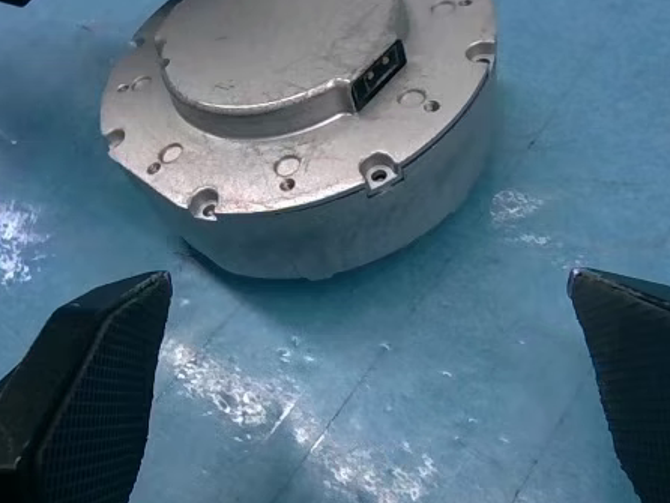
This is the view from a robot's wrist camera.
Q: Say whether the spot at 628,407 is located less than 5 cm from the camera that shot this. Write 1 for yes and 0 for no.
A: 0
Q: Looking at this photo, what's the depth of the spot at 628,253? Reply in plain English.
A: From the viewpoint of this photo, the spot at 628,253 is 13.5 cm away.
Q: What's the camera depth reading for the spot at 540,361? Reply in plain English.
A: The photo places the spot at 540,361 at a depth of 12.6 cm.
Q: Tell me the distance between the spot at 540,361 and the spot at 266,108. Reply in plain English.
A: The segment joining the spot at 540,361 and the spot at 266,108 has a length of 7.6 cm.
